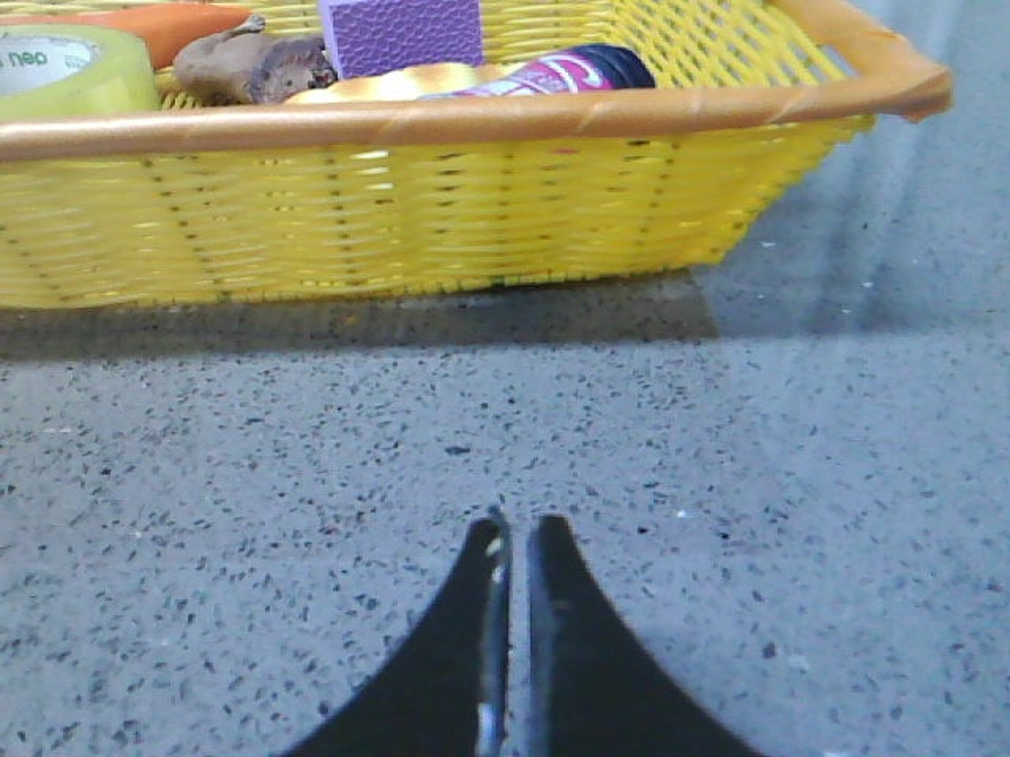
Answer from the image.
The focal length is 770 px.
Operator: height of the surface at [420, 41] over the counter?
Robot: The surface at [420, 41] is 5.1cm above the counter.
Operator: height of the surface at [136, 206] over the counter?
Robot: Measured up from the counter, the surface at [136, 206] is at 5.2cm.
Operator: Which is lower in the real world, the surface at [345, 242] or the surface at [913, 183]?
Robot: Of the surface at [345, 242] and the surface at [913, 183], the surface at [913, 183] is lower.
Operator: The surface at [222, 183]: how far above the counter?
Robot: Measured up from the counter, the surface at [222, 183] is at 6.0cm.
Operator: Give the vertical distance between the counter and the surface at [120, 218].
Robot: Relative to the counter, the height of the surface at [120, 218] is 4.8cm.
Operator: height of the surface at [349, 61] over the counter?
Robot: Relative to the counter, the height of the surface at [349, 61] is 4.7cm.
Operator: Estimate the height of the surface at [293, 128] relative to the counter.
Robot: The surface at [293, 128] is 7.8cm above the counter.
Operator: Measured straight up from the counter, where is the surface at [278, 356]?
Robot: Relative to the counter, the height of the surface at [278, 356] is 0.0cm.
